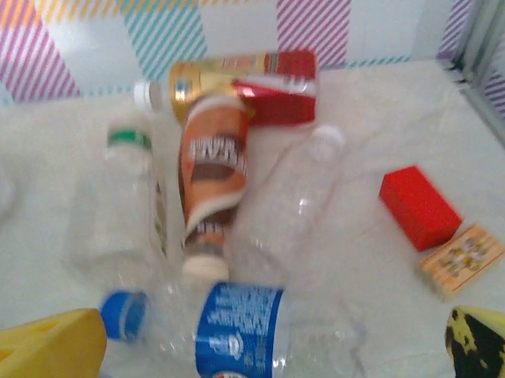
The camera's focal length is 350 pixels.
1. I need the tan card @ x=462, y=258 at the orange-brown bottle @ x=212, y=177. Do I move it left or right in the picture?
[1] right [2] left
2
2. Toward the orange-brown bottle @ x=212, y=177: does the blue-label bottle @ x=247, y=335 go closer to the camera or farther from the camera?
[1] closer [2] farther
2
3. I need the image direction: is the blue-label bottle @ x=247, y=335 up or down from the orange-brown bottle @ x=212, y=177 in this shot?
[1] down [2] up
1
